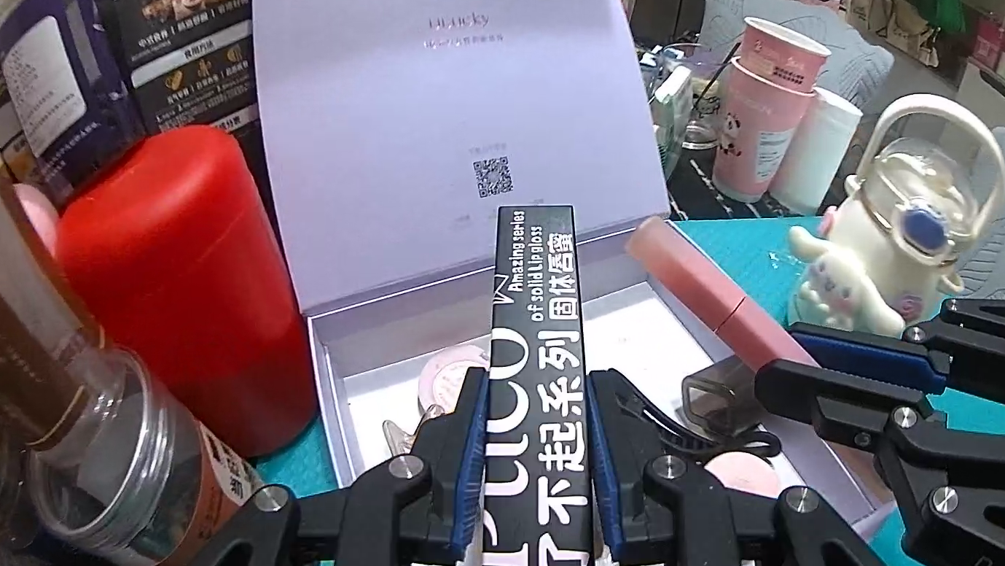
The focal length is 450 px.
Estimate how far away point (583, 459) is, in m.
0.09
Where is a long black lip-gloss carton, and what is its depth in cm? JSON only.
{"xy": [540, 540], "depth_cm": 8.3}
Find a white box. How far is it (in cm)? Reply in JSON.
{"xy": [439, 17], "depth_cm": 20.9}
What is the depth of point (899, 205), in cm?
17.4
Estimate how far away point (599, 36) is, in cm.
24.5
